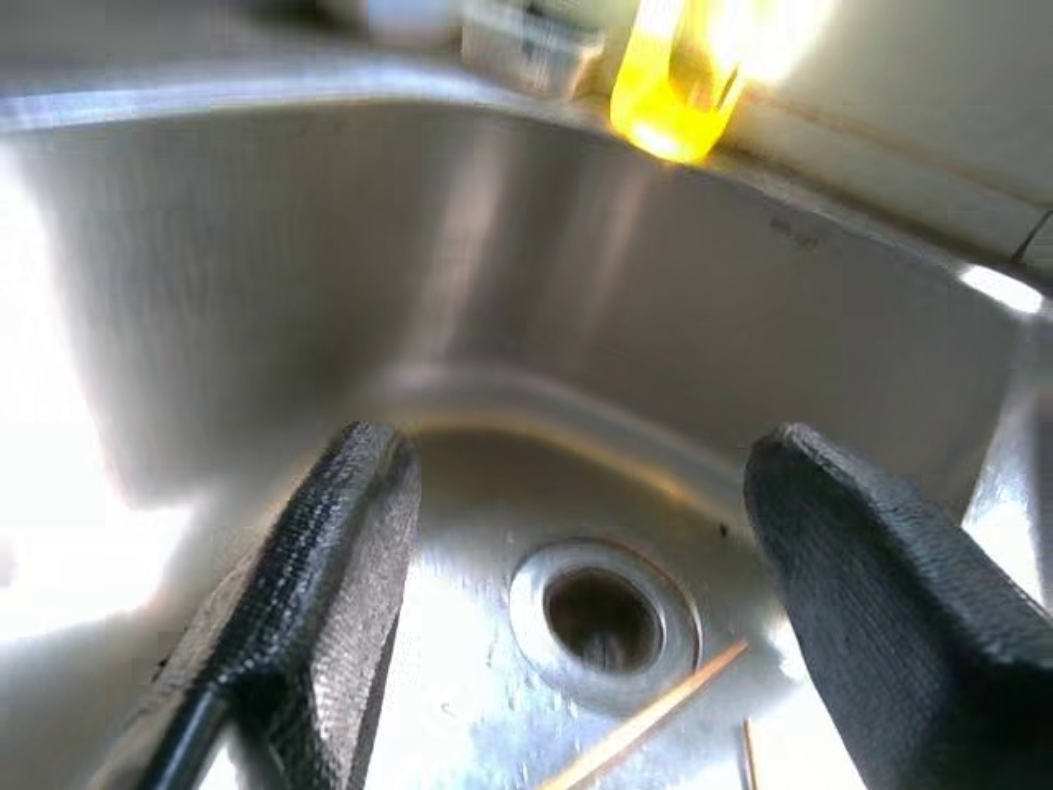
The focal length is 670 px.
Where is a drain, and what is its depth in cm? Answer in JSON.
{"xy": [606, 616], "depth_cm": 36.5}
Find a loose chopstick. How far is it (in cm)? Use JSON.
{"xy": [642, 718], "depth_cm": 32.2}
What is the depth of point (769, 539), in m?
0.095
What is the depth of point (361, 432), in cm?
9.2
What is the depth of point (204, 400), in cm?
29.0
